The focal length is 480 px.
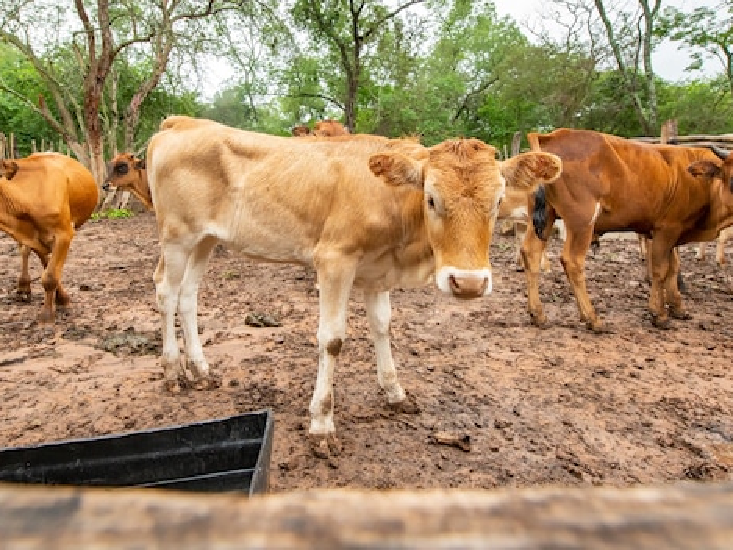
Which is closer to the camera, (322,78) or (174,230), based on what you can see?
(174,230)

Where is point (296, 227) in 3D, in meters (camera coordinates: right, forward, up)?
(-0.47, 3.16, 0.32)

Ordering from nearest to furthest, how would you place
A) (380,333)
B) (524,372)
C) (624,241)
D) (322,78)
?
(380,333), (524,372), (624,241), (322,78)

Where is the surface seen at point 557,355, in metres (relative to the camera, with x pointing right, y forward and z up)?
(1.68, 4.25, -0.71)

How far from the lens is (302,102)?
1029 inches

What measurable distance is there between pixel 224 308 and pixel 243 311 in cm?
28

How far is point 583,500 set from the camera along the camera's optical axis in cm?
38

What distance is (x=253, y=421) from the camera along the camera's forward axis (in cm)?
222

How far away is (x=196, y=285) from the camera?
3.73 meters

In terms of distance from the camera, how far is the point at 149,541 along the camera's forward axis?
0.34 m

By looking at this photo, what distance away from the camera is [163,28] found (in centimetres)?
1384

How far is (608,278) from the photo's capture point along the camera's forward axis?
699cm

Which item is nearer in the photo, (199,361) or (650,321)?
(199,361)

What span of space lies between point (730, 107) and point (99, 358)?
24.8 metres

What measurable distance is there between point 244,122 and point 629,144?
33.7m

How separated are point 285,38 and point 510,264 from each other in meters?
12.1

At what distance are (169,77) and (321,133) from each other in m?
11.0

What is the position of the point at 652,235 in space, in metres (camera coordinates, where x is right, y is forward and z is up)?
(3.15, 5.34, 0.44)

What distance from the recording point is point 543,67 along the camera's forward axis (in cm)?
2275

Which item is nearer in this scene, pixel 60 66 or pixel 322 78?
pixel 60 66

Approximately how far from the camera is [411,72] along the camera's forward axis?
2280 centimetres

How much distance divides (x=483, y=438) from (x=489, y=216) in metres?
1.36

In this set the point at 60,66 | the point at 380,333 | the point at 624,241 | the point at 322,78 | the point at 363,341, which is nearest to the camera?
the point at 380,333
